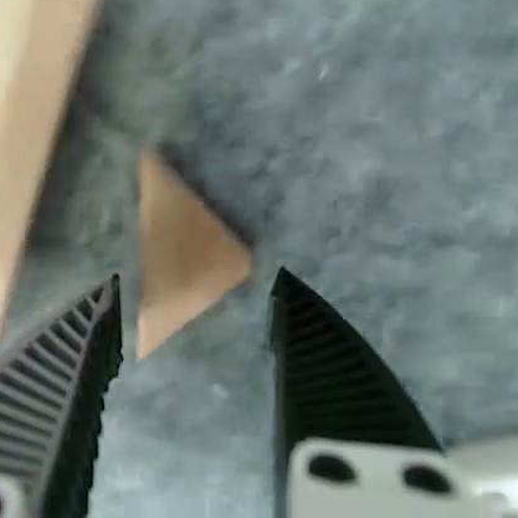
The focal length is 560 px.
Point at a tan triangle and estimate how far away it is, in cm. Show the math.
Position in the image: (193, 257)
Edge pixels: (142, 255), (250, 256)
Apparent span = sqrt((250 - 142)^2 + (256 - 255)^2) = 108 px
Physical span: about 2.3 cm
Depth = focal length * physical span / apparent span = 560 * 2.3 / 108 = 11.9 cm
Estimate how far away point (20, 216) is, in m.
0.116
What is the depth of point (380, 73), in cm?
11.0
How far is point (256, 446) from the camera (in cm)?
14.5
